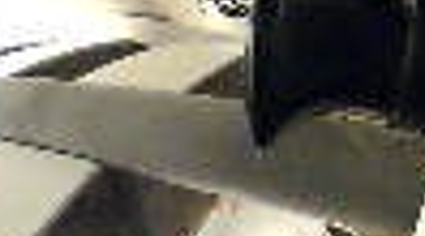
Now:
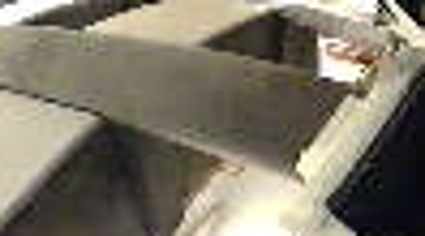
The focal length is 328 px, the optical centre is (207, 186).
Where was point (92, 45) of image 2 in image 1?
[88, 93]
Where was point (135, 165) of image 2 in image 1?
[135, 209]
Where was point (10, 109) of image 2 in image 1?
[10, 158]
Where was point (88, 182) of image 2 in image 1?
[91, 226]
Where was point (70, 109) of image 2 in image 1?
[69, 157]
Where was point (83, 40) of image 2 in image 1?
[79, 89]
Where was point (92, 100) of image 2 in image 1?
[90, 147]
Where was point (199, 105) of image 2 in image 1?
[196, 145]
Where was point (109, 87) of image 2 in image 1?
[107, 134]
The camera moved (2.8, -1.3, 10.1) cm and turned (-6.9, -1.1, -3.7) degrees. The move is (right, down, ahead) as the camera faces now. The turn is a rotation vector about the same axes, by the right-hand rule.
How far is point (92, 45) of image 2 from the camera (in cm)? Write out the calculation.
Match in image 1: (88, 93)
Lens distortion: too large to triangulate
Depth: about 198.9 cm
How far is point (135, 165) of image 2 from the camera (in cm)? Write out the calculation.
Match in image 1: (135, 209)
Lens distortion: small
Without the rotation = (135, 209) rotated by (6.9, 1.1, 3.7) degrees = (142, 165)
Parallax in x = 142 - 135 = 7 px, too small to triangulate
Depth: about 245.8 cm
